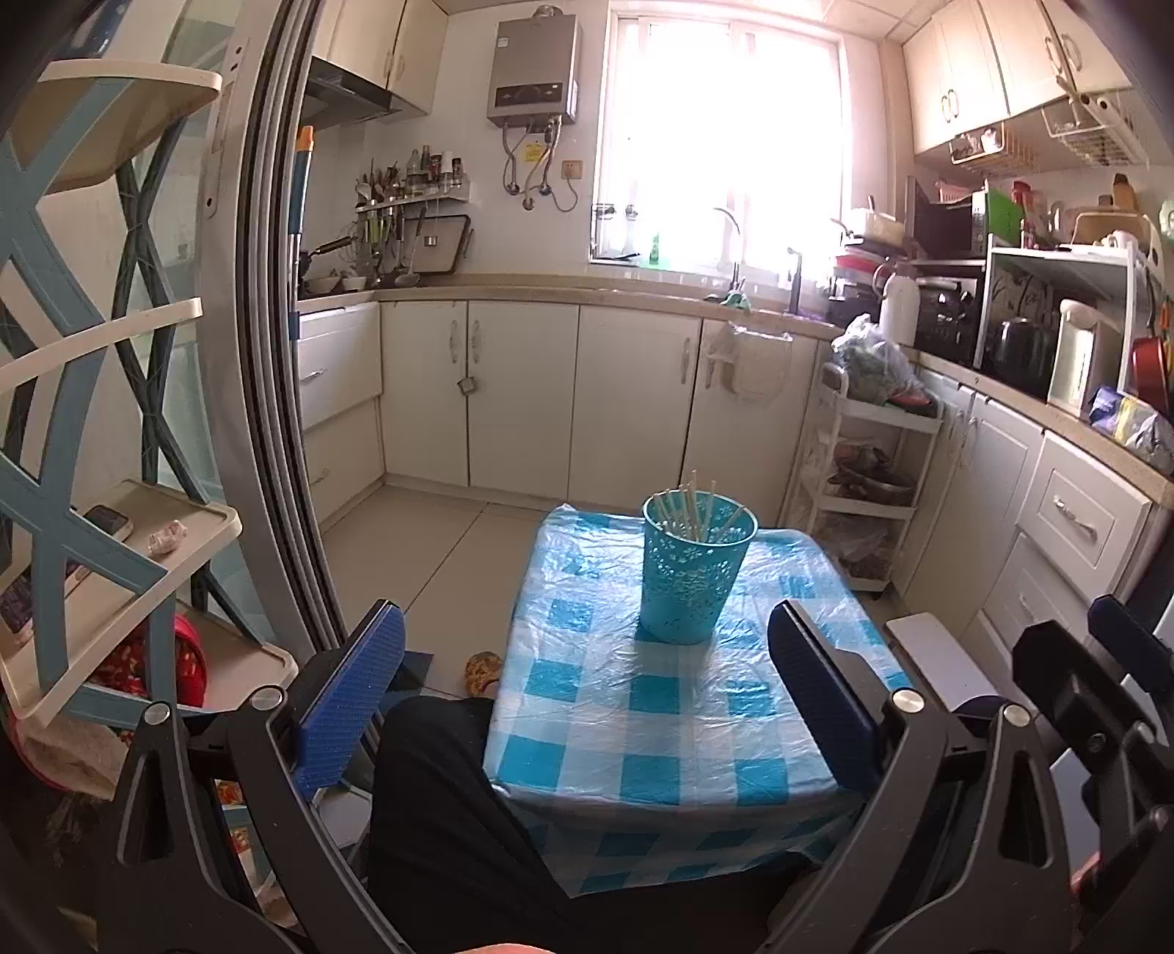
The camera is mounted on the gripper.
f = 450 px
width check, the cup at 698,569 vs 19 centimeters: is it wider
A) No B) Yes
A) No
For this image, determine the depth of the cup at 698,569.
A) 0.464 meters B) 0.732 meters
A) 0.464 meters
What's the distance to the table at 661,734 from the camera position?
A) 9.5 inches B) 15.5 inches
B) 15.5 inches
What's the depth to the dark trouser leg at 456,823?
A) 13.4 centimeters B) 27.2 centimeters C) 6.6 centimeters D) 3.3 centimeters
B) 27.2 centimeters
